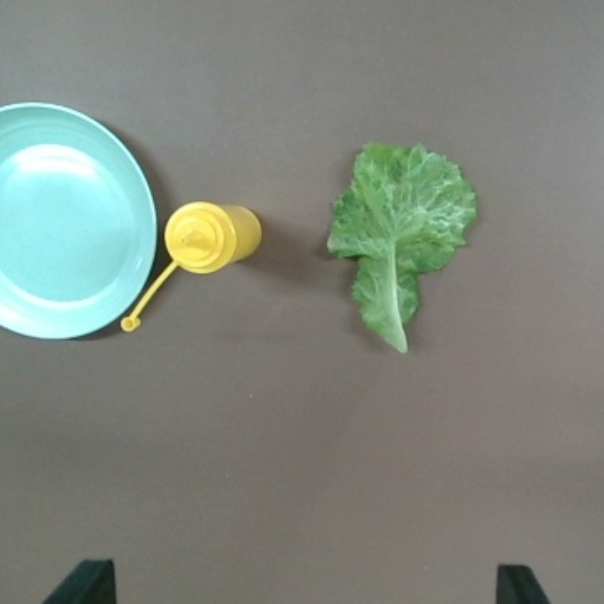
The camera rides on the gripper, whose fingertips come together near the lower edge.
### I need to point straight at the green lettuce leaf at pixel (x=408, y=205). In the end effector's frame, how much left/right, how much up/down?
60 millimetres right, 130 millimetres up.

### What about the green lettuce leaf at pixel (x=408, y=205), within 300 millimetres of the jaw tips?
No.

